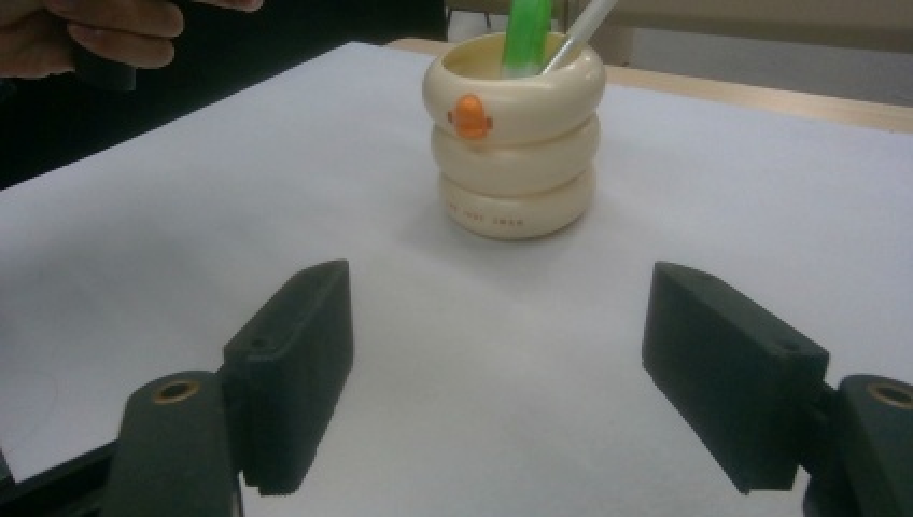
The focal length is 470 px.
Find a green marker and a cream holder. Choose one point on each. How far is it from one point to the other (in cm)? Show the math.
Green marker: pixel (528, 57), depth ~ 27.0 cm
Cream holder: pixel (515, 134), depth ~ 23.8 cm
Offset in the image plane ~ 5.5 cm
Depth offset = 27.0 - 23.8 = 3.2 cm
Total distance = sqrt(offset in the image plane**2 + depth offset**2) = sqrt(5.5**2 + 3.2**2) = 6.4 cm
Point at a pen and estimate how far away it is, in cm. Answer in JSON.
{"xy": [591, 22], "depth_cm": 24.6}
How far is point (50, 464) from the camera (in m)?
0.213
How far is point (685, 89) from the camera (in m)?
0.471
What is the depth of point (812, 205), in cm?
28.8
